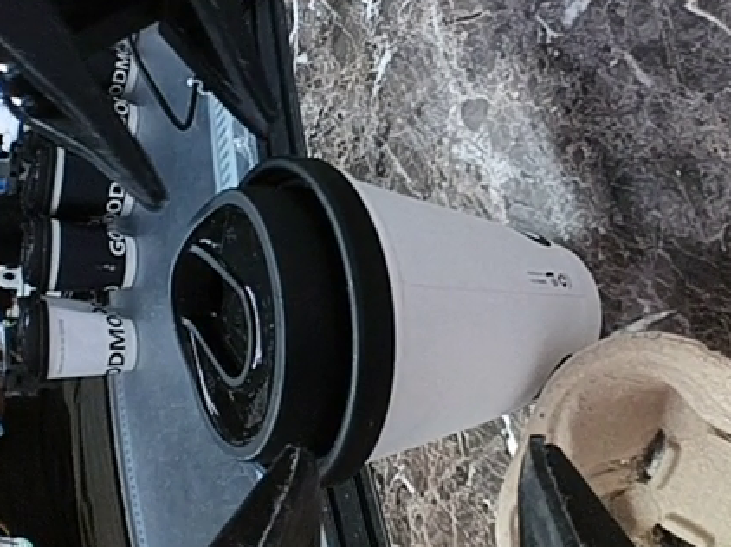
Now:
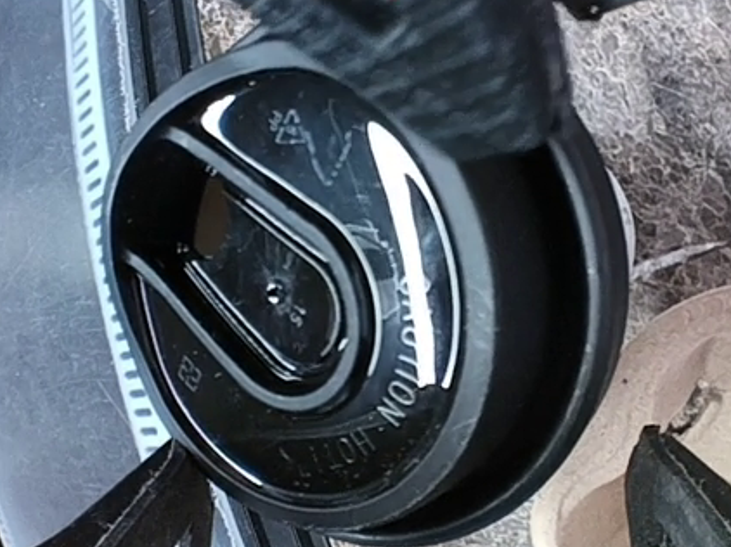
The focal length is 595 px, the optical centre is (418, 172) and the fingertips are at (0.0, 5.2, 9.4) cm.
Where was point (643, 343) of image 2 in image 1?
[553, 384]
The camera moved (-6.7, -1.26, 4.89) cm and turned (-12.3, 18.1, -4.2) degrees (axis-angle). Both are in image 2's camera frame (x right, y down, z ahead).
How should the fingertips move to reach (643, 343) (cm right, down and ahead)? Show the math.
In image 1: (553, 384)
Lens distortion: significant, but it mostly cancels in the depth
Corrected for the turn = (553, 384) rotated by (12.3, -18.1, 4.2) degrees = (350, 247)
Disparity in x = 350 − 643 = -293 px
Pixels from centre = 350 − 418 = -68 px
Depth = (focal length × move right − pixels from centre × move ahead) / disparity = (595 × (-6.7) − (-68) × 4.89) / (-293) = (-3986.5 − (-332.52)) / (-293) = -3653.98 / (-293) = 12.5 cm
Right of the camera ≈ 5.1 cm
Down from the camera ≈ 3.9 cm
Offset = (right, down, depth) − fingertips = (5.1, 3.9, 12.5) − (0.0, 5.2, 9.4) = (5.1, -1.3, 3.1) cm
Would closing now pinch that exact spot? no
